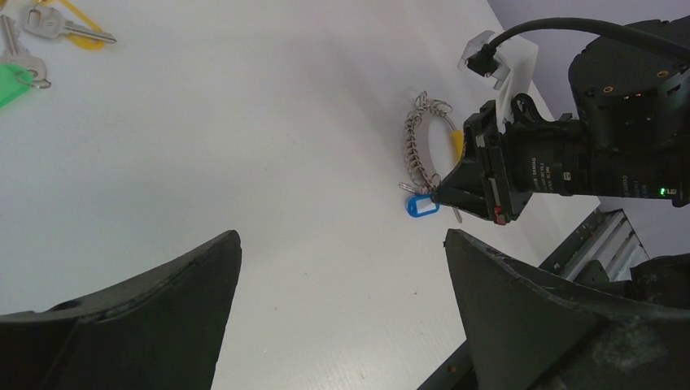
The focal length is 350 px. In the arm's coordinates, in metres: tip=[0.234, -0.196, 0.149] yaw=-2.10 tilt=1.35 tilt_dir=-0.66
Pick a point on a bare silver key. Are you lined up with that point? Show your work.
Bare silver key: pixel (44, 23)
Spot straight below the gripper: (245, 290)
Offset right in the picture ~ -0.168 m
Offset up in the picture ~ 0.170 m
Picture right, in the arm's axes = (cos(yaw), sin(yaw)) = (cos(-2.10), sin(-2.10)) = (-0.505, -0.863)
Picture up, in the arm's axes = (-sin(yaw), cos(yaw)) = (0.863, -0.505)
Move = offset right * picture right + offset up * picture up = -0.168 * (-0.505, -0.863) + 0.170 * (0.863, -0.505) = (0.232, 0.059) m
Goal = tip + move = (0.234, -0.196) + (0.232, 0.059) = (0.466, -0.137) m
Length of the move = sqrt(0.232**2 + 0.059**2) = 0.239 m
Lined up (within 0.02 m)? 0.239 >= 0.02, so no
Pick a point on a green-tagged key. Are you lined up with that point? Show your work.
Green-tagged key: pixel (18, 88)
Spot straight below the gripper: (245, 290)
Offset right in the picture ~ -0.165 m
Offset up in the picture ~ 0.113 m
Picture right, in the arm's axes = (cos(yaw), sin(yaw)) = (cos(-2.10), sin(-2.10)) = (-0.505, -0.863)
Picture up, in the arm's axes = (-sin(yaw), cos(yaw)) = (0.863, -0.505)
Move = offset right * picture right + offset up * picture up = -0.165 * (-0.505, -0.863) + 0.113 * (0.863, -0.505) = (0.181, 0.085) m
Goal = tip + move = (0.234, -0.196) + (0.181, 0.085) = (0.415, -0.111) m
Length of the move = sqrt(0.181**2 + 0.085**2) = 0.200 m
Lined up (within 0.02 m)? 0.200 >= 0.02, so no
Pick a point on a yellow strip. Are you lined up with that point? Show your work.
Yellow strip: pixel (87, 44)
Spot straight below the gripper: (245, 290)
Offset right in the picture ~ -0.142 m
Offset up in the picture ~ 0.168 m
Picture right, in the arm's axes = (cos(yaw), sin(yaw)) = (cos(-2.10), sin(-2.10)) = (-0.505, -0.863)
Picture up, in the arm's axes = (-sin(yaw), cos(yaw)) = (0.863, -0.505)
Move = offset right * picture right + offset up * picture up = -0.142 * (-0.505, -0.863) + 0.168 * (0.863, -0.505) = (0.217, 0.038) m
Goal = tip + move = (0.234, -0.196) + (0.217, 0.038) = (0.451, -0.158) m
Length of the move = sqrt(0.217**2 + 0.038**2) = 0.220 m
Lined up (within 0.02 m)? 0.220 >= 0.02, so no
